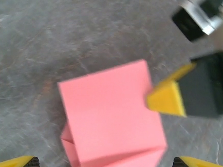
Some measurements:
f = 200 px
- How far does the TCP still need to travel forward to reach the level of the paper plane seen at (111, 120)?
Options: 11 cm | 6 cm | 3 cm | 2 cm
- 11 cm
